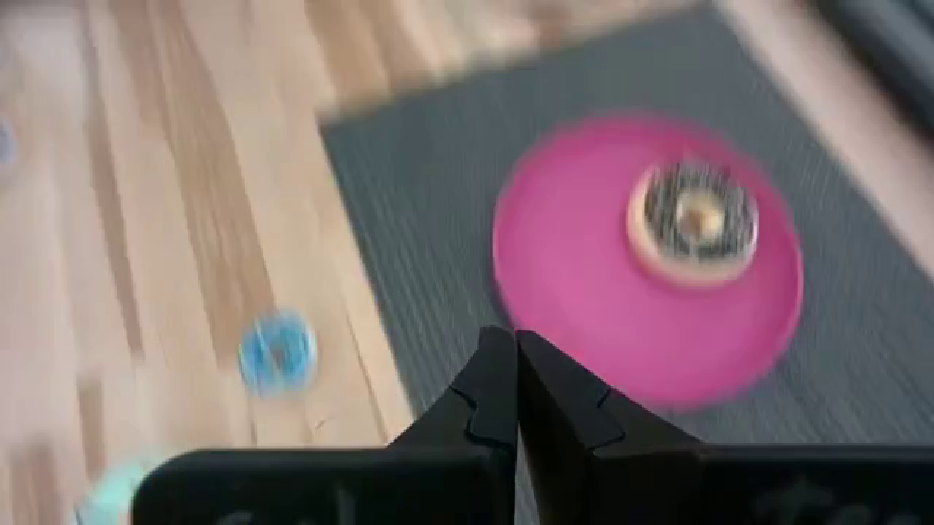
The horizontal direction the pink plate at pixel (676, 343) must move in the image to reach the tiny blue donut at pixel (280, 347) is left.
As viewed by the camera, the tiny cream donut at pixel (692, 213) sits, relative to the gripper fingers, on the right.
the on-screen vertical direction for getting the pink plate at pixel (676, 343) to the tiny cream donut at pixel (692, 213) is up
